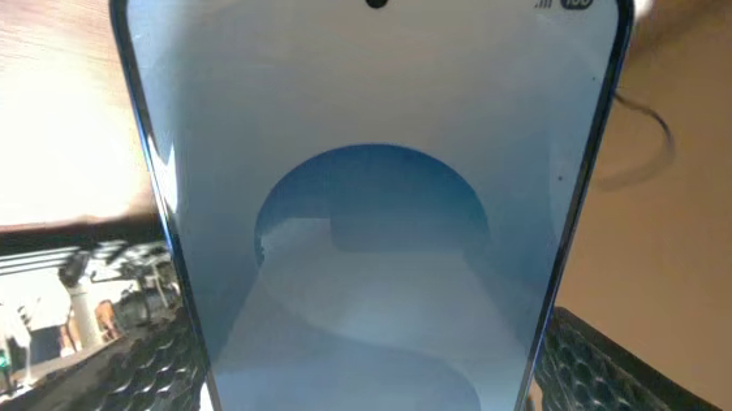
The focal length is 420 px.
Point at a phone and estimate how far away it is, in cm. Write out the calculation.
Location: (371, 91)
Opposite edges: (154, 179), (585, 185)
Span in the image = √((585 - 154)² + (185 - 179)²) = 431 px
True span ≈ 7.7 cm
Depth = focal length × true span / span in the image = 420 × 7.7 / 431 = 7.5 cm
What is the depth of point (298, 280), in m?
0.085
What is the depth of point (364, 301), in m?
0.088
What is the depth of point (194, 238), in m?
0.080
